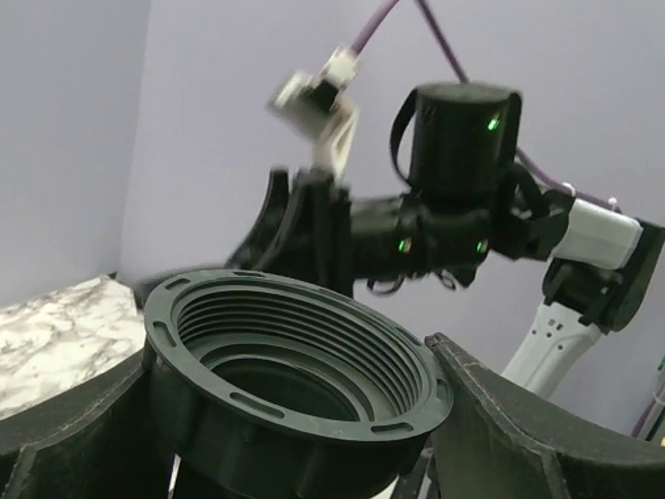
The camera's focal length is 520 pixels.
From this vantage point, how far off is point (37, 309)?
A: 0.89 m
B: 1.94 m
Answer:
A: 0.89 m
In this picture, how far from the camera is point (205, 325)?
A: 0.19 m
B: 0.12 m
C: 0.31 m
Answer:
B: 0.12 m
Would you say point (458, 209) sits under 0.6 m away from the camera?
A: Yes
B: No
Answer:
A: Yes
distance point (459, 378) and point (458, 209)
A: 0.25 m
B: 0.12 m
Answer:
A: 0.25 m
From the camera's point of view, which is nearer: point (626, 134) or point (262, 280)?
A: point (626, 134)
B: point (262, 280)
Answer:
B: point (262, 280)
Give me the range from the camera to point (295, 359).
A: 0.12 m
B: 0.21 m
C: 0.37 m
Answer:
A: 0.12 m
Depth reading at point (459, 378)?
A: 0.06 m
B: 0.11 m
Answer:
B: 0.11 m
